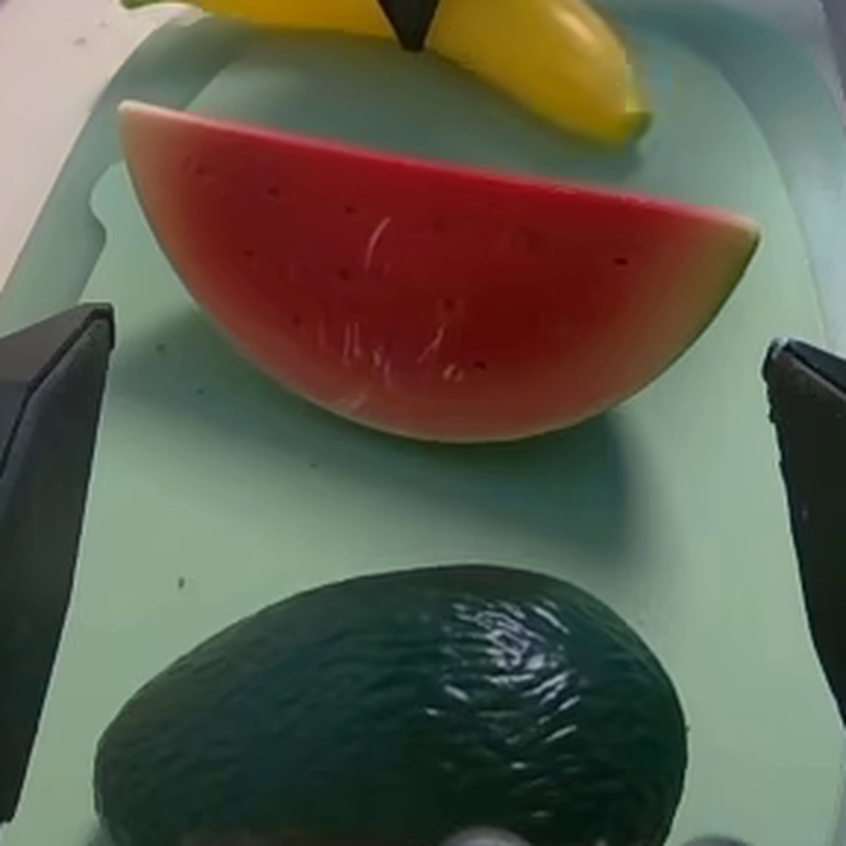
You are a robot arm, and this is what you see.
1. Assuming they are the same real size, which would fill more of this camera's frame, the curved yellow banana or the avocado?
The avocado
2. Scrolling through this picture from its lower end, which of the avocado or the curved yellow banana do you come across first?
The avocado
